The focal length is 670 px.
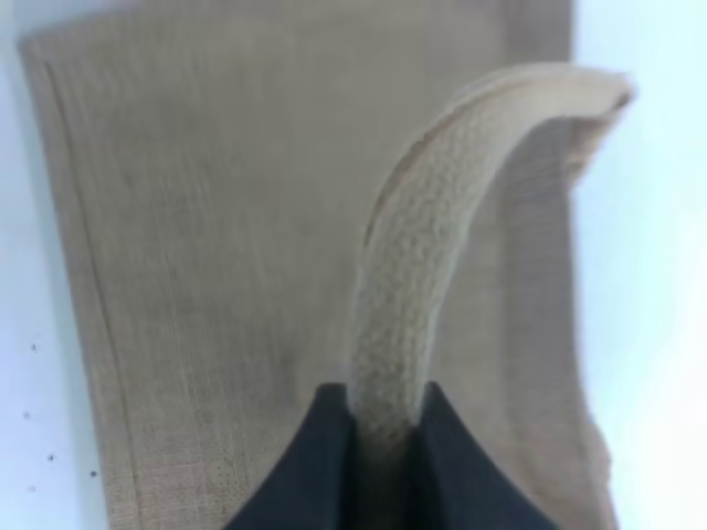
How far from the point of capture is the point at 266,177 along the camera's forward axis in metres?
0.325

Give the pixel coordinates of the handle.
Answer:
(420, 277)

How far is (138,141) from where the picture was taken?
328 millimetres

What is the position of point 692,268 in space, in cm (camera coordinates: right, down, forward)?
(17.0, 0.3, 34.1)

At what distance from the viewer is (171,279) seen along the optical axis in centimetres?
33.2

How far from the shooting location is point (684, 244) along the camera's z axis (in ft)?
1.116

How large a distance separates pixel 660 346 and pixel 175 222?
9.87 inches

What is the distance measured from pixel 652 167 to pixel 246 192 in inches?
7.89

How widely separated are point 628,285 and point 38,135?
0.301 metres

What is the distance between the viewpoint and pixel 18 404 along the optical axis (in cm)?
34.9

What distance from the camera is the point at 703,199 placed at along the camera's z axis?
337 mm

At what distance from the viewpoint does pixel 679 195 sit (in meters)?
0.338

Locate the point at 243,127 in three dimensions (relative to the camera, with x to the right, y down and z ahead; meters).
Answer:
(-0.052, -0.064, 0.323)

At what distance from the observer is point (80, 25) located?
322 millimetres

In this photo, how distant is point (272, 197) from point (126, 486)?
0.162 m
